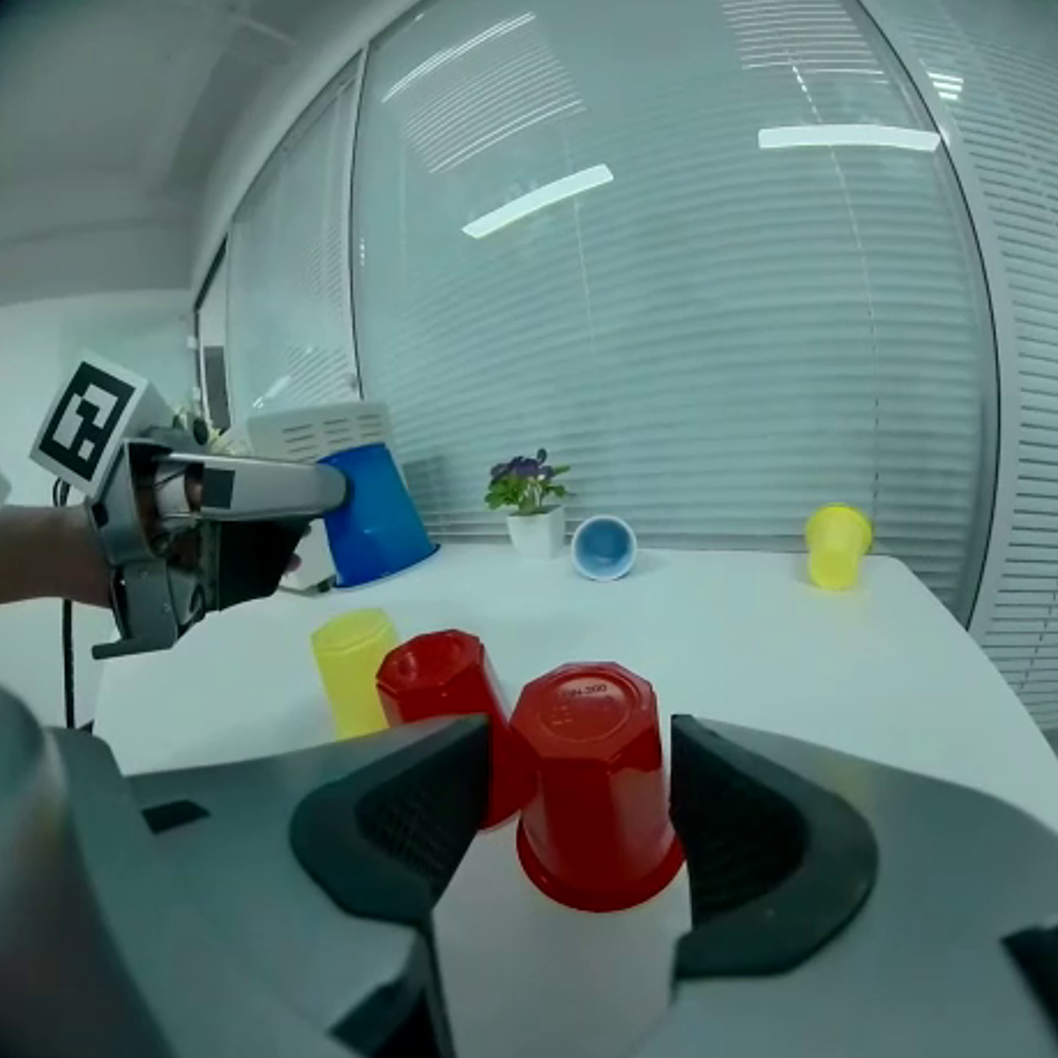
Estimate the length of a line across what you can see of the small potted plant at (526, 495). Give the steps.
Actual size ~ 13.1 cm
Edges: (523, 553), (529, 458)
Size in pixels = sqrt((529 - 523)**2 + (553 - 458)**2) = 95 px
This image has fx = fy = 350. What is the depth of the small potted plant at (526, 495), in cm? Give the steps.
Distance = focal length * actual size / size in pixels = 350 * 13.1 / 95 = 48.3 cm
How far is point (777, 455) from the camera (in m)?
0.398
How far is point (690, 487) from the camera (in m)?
0.460
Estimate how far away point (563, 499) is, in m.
0.549
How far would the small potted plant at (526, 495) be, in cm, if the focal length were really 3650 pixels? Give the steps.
Distance = focal length * actual size / size in pixels = 3650 * 13.1 / 95 = 503.3 cm
